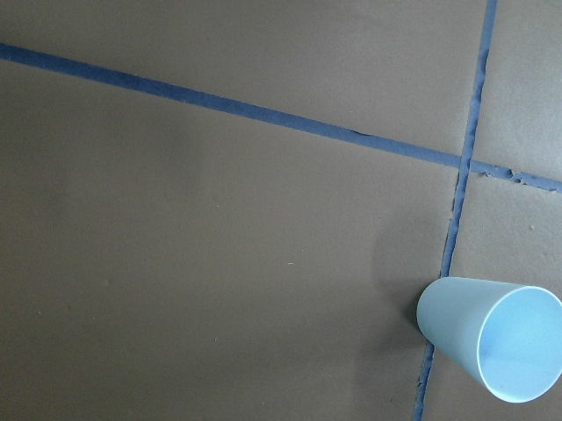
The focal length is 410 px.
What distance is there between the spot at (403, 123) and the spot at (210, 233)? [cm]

~17.3 cm

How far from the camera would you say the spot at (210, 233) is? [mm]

~290 mm

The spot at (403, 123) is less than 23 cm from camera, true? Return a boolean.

false

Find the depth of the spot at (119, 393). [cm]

~28.0 cm

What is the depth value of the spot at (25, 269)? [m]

~0.262 m

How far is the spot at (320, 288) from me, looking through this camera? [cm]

~31.3 cm

